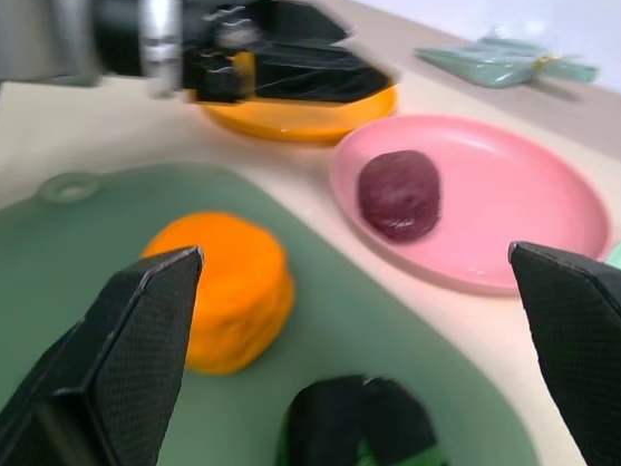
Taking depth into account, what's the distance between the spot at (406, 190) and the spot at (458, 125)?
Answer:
approximately 15.6 centimetres
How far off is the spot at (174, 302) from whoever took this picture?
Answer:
approximately 8.4 centimetres
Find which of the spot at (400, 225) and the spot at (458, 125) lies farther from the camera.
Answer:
the spot at (458, 125)
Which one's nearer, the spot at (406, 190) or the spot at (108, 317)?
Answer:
the spot at (108, 317)
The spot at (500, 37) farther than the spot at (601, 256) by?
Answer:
approximately 34.0 centimetres
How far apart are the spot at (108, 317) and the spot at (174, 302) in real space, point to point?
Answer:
approximately 1.9 centimetres
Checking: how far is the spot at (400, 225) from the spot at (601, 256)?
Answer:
approximately 12.7 centimetres
